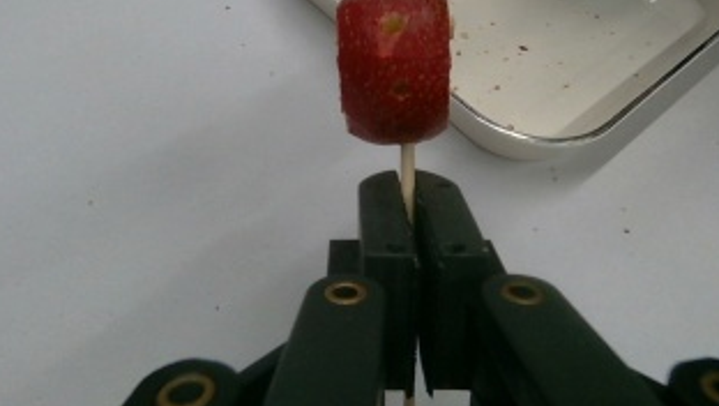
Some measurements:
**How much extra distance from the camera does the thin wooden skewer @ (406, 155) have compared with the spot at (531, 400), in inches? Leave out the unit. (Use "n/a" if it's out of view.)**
1.3

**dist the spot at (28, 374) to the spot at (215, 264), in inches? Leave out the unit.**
2.0

